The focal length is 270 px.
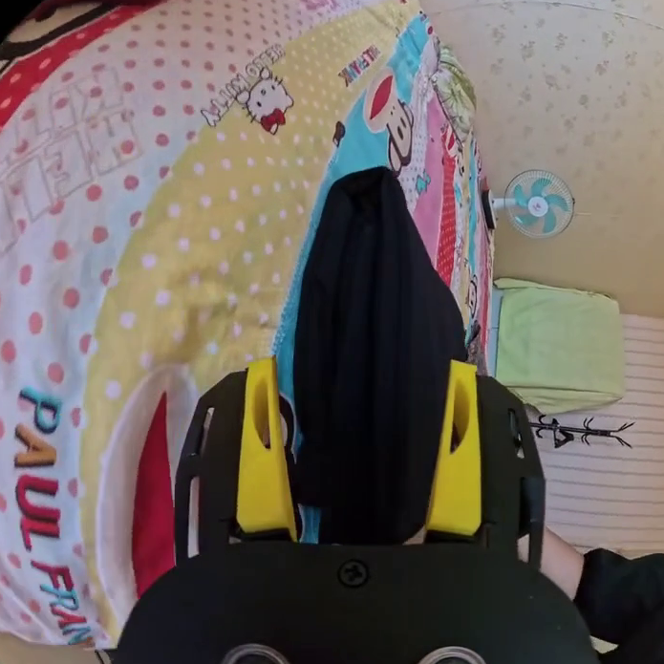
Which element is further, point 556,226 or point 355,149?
point 556,226

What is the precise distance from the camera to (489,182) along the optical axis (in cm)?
130.4

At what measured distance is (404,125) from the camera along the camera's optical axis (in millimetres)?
393

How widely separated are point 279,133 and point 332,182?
0.246 ft

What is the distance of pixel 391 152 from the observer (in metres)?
0.361

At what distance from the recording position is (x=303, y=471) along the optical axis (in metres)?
0.199

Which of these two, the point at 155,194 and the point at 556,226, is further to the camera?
the point at 556,226

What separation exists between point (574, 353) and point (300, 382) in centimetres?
231.1

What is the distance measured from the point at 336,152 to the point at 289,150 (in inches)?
2.97

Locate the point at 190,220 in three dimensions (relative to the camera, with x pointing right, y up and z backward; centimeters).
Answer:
(-8.0, 6.3, -13.6)

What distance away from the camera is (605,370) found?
53.98 inches

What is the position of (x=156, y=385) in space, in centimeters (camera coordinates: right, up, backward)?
(-9.0, -2.4, -12.0)

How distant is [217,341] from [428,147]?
0.625 m

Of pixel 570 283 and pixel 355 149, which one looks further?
pixel 570 283

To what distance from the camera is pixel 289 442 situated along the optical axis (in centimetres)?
19.6

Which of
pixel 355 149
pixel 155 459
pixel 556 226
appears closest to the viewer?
pixel 155 459

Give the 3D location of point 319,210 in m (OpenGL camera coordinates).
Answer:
(-0.013, 0.108, -0.230)

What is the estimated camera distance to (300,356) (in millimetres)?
209

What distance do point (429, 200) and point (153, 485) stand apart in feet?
1.945

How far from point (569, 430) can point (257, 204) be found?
2559 millimetres

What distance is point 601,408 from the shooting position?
56.33 inches

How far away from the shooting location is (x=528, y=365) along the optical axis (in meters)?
1.685

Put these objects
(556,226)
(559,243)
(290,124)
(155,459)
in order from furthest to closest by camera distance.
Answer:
1. (559,243)
2. (556,226)
3. (290,124)
4. (155,459)
